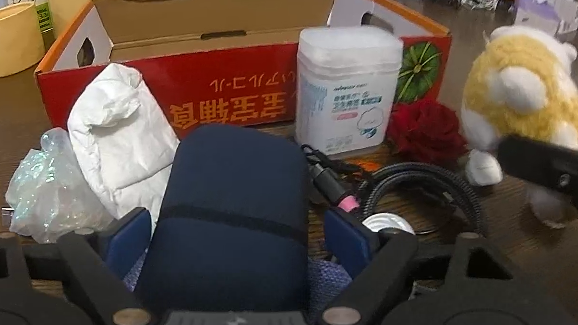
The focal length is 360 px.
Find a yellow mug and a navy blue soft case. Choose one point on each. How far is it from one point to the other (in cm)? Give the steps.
Yellow mug: pixel (9, 39), depth ~ 37.4 cm
Navy blue soft case: pixel (228, 247), depth ~ 14.0 cm
Offset across the image ~ 32.3 cm
Depth offset = 37.4 - 14.0 = 23.4 cm
Straight-line distance = sqrt(offset across the image**2 + depth offset**2) = sqrt(32.3**2 + 23.4**2) = 39.9 cm
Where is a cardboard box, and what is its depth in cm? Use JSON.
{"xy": [214, 52], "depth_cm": 22.7}
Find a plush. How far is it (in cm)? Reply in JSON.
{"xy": [521, 89], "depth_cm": 11.4}
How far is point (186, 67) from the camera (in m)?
0.229
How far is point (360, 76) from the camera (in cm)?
20.6
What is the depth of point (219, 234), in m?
0.144
